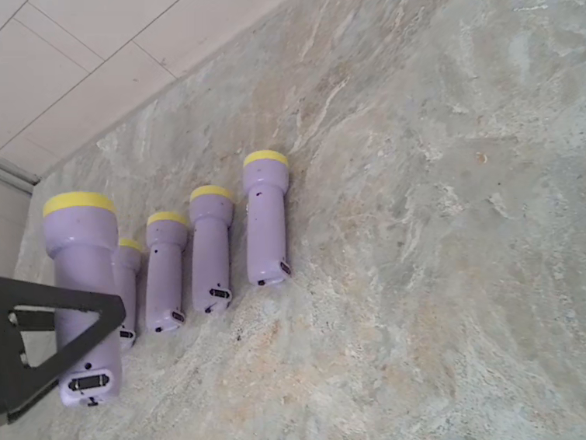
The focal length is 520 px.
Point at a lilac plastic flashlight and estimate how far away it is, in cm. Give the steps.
Position in the image: (268, 176)
Edges: (265, 150), (269, 283)
Size in pixels = √((269 − 265)² + (283 − 150)²) = 133 px
Real size ≈ 12.6 cm
Distance = focal length × real size / size in pixels = 520 × 12.6 / 133 = 49.3 cm
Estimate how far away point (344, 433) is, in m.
0.401
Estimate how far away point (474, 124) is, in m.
0.420
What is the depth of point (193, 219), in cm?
54.5
